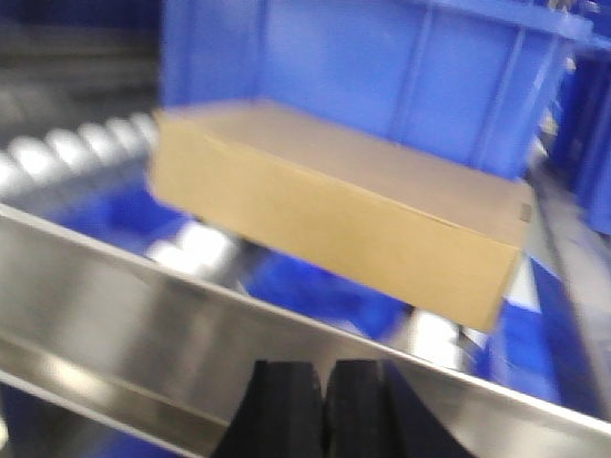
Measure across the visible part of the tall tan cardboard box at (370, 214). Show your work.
Real size: about 24.0 cm
Edge pixels: (159, 147), (516, 261)
Size in pixels = sqrt((516 - 159)^2 + (261 - 147)^2) = 375 px
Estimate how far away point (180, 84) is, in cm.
52.5
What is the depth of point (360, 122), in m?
0.487
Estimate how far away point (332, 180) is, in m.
0.332
